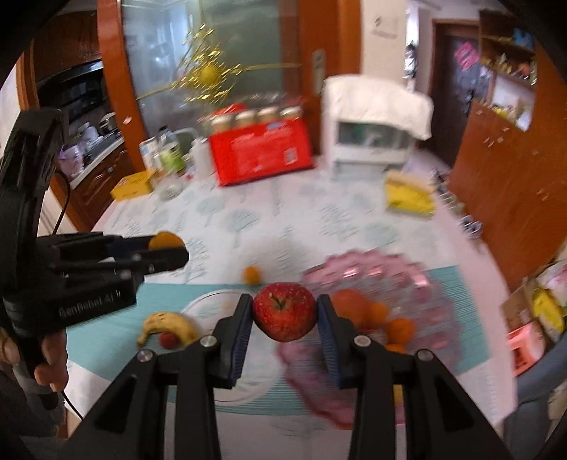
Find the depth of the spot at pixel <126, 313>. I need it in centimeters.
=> 34.1 centimeters, roughly.
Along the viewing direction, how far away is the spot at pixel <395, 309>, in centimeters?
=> The camera is 31.6 centimeters from the spot at pixel <395, 309>.
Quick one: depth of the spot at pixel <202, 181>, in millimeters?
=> I'd estimate 638 millimeters.
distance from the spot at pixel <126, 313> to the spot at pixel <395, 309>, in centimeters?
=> Around 51.1 centimeters, point to point.
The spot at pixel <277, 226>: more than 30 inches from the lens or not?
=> nope
